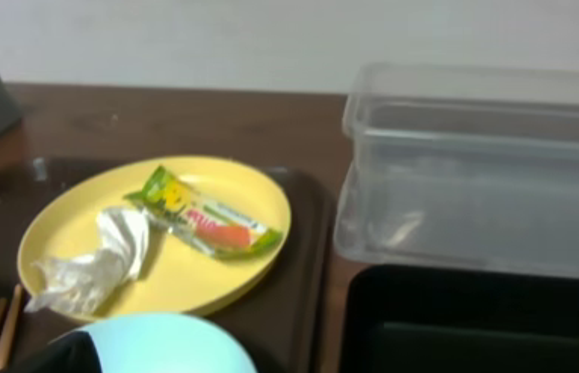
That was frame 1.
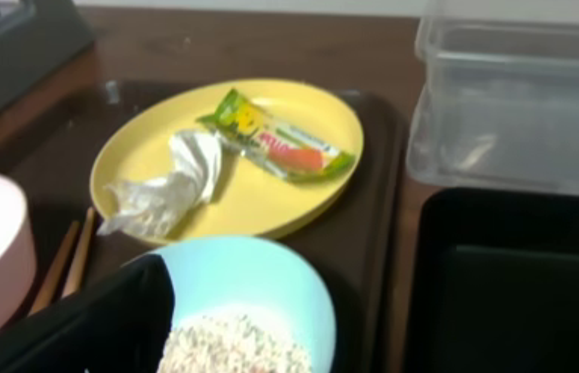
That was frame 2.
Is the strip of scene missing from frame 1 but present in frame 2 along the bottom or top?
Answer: bottom
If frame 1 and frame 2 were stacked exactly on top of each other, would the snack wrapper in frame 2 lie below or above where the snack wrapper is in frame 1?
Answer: above
